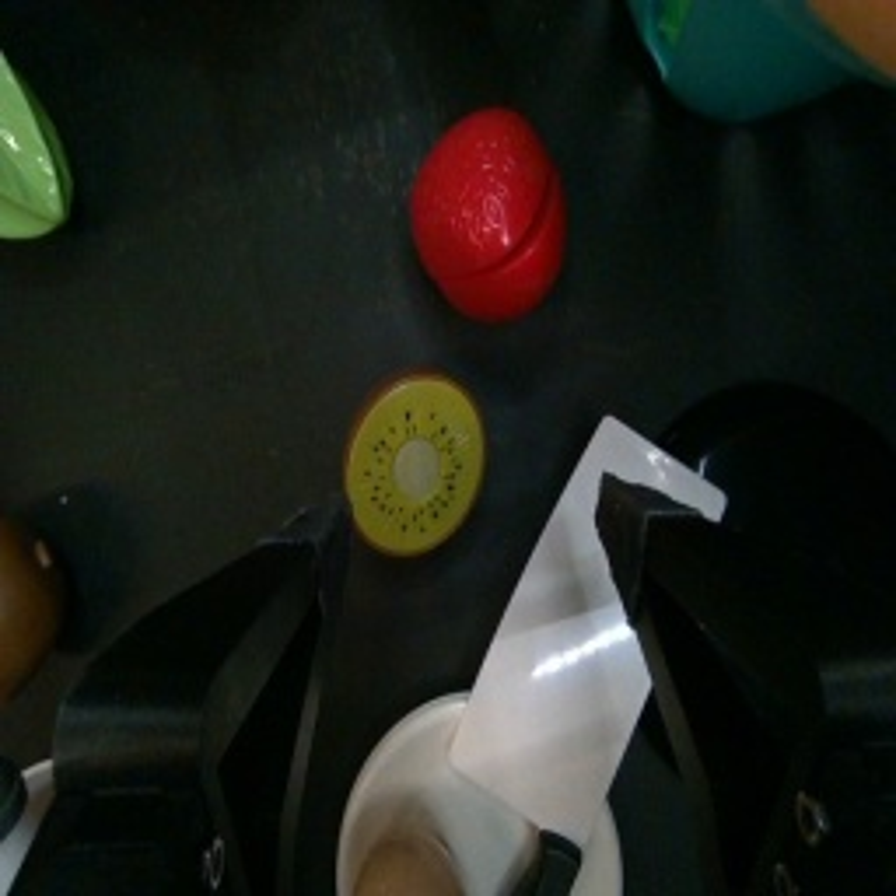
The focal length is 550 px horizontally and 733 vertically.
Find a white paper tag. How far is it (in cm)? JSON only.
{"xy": [589, 635], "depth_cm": 21.8}
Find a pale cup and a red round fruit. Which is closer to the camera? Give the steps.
Pale cup: at (449, 817), depth ≈ 22.2 cm
Red round fruit: at (488, 208), depth ≈ 19.2 cm
Compare the depths: 19.2 < 22.2
Closer: red round fruit
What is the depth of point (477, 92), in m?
0.24
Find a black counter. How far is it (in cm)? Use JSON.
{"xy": [211, 320], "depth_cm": 24.1}
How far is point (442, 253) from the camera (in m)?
0.20
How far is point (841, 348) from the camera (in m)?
0.23
